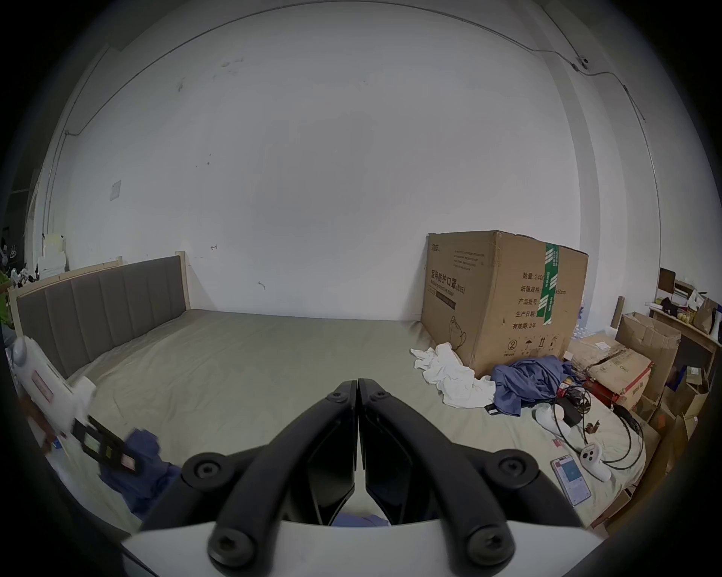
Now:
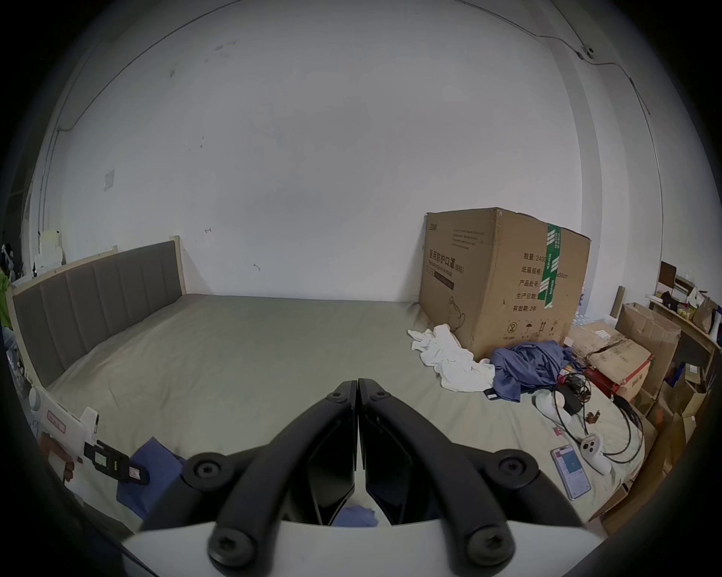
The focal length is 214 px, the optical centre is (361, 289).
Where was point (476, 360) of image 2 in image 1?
[477, 377]
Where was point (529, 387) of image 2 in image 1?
[529, 402]
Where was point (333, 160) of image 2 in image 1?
[338, 182]
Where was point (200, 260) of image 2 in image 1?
[205, 276]
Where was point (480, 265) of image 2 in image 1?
[480, 285]
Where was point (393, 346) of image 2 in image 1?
[396, 364]
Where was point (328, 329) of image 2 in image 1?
[333, 348]
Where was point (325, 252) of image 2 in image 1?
[329, 272]
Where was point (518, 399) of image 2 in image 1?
[518, 413]
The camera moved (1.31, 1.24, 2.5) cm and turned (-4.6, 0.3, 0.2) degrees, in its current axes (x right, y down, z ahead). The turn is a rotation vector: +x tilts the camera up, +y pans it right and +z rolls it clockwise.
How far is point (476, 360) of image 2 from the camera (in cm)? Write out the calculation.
Same point in image 1: (477, 377)
Lens distortion: too large to triangulate
Depth ≈ 60.8 cm
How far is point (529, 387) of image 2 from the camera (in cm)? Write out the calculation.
Same point in image 1: (529, 402)
Lens distortion: too large to triangulate
Depth ≈ 47.0 cm
